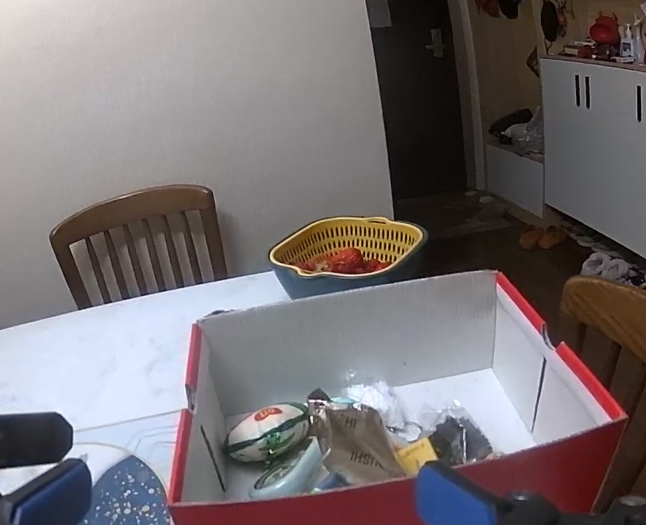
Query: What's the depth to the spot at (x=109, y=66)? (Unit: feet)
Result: 3.9
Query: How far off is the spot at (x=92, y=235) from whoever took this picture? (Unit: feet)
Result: 4.1
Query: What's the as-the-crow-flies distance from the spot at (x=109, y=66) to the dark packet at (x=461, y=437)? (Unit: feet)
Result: 4.1
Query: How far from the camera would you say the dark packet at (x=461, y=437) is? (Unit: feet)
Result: 1.2
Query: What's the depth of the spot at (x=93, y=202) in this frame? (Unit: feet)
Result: 4.3
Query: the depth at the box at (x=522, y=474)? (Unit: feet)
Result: 0.8
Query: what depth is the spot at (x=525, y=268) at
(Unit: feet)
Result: 7.7
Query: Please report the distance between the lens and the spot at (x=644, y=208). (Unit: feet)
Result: 6.0
